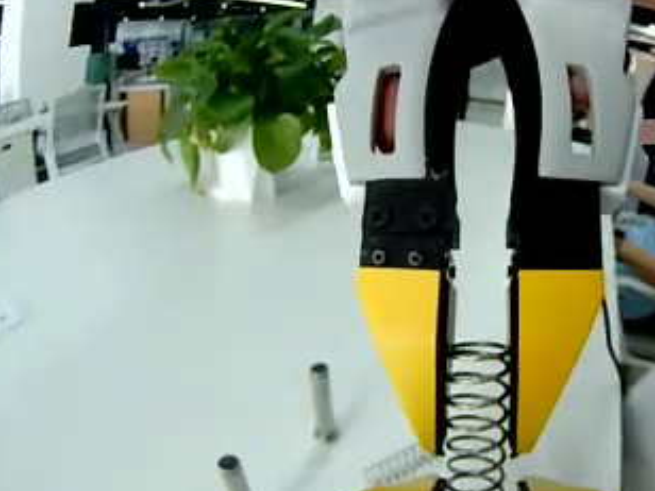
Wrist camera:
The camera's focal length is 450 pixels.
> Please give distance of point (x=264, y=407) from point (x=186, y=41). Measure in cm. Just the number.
686.3
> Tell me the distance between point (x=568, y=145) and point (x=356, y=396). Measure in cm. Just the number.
26.4
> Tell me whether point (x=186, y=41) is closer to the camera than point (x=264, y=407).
No.
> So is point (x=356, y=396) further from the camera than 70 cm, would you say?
No.
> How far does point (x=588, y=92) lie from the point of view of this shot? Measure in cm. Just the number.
9.5
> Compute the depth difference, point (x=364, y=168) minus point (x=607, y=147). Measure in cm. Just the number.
2.2
